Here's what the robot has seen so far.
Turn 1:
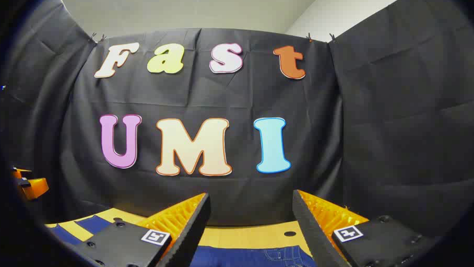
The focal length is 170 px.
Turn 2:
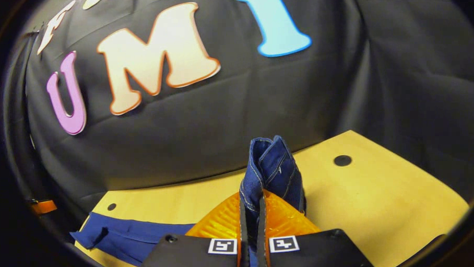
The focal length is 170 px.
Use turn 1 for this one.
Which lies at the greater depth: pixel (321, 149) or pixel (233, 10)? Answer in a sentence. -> Pixel (233, 10) is more distant.
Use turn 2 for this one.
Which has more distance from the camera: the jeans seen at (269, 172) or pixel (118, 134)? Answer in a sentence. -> Pixel (118, 134) sits farther back.
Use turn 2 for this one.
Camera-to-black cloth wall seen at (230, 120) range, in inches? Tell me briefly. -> 18.7 inches, roughly.
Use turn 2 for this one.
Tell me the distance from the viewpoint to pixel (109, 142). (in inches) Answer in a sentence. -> Pixel (109, 142) sits about 18.1 inches away.
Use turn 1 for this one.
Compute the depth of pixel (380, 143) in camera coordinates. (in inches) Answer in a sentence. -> Pixel (380, 143) sits about 25.9 inches away.
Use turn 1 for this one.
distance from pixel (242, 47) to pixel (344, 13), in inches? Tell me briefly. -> Roughly 47.5 inches in a straight line.
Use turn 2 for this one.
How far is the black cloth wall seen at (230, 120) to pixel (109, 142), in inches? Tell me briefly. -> approx 17.2 inches
